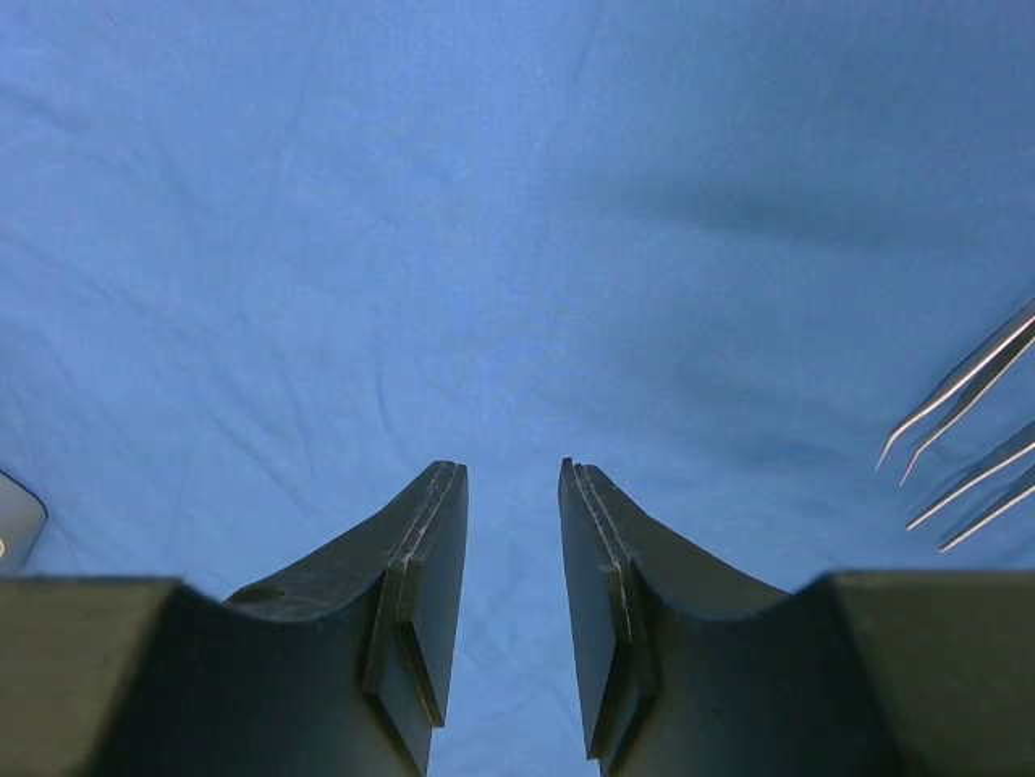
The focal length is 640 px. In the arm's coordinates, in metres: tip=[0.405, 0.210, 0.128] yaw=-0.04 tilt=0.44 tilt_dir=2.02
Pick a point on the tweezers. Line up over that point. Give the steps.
Tweezers: pixel (996, 355)
Going straight down, the gripper lands at: (568, 303)
Offset right in the image ≈ 0.151 m
Offset up in the image ≈ -0.006 m
Image right, in the arm's axes = (cos(yaw), sin(yaw)) = (cos(-0.04), sin(-0.04)) = (0.999, -0.040)
Image up, in the arm's axes = (-sin(yaw), cos(yaw)) = (0.040, 0.999)
Move = offset right × image right + offset up × image up = 0.151 × (0.999, -0.040) + (-0.006) × (0.040, 0.999) = (0.151, -0.012) m
New position = tip + move = (0.405, 0.210) + (0.151, -0.012) = (0.556, 0.198) m
Length of the move = √(0.151² + (-0.012)²) = 0.151 m
Lined up before moving (within 0.02 m)? 0.151 ≥ 0.02, so no
